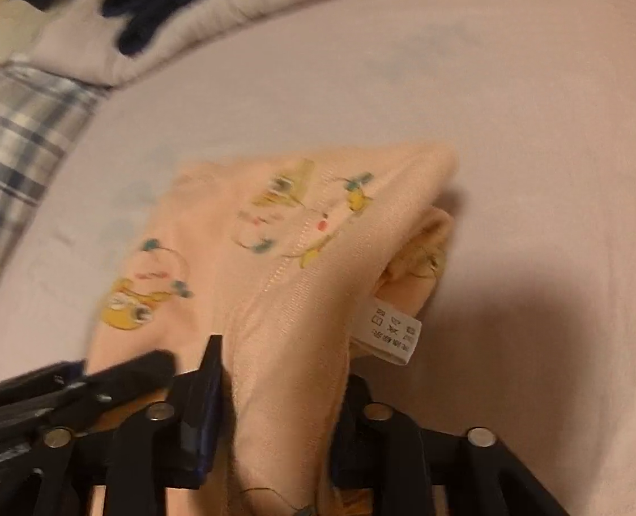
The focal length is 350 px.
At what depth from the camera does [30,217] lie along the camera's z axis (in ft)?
1.571

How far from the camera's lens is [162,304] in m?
0.168

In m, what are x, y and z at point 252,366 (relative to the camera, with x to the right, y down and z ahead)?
(-0.017, 0.029, 0.088)

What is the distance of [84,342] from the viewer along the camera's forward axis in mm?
232

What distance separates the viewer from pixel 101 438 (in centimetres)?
6.6

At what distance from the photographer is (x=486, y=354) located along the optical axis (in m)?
0.117

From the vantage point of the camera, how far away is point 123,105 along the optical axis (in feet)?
1.554

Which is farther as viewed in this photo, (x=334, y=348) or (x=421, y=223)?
(x=421, y=223)

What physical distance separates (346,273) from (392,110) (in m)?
0.143

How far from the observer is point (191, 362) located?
152mm

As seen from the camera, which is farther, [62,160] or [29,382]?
[62,160]

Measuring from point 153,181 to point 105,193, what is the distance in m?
0.097

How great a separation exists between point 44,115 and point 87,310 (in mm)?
508

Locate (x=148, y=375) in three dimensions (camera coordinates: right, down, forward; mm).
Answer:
(-80, 57, 148)

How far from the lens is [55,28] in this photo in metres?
0.460

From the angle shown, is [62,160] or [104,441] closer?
[104,441]

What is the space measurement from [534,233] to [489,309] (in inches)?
1.51
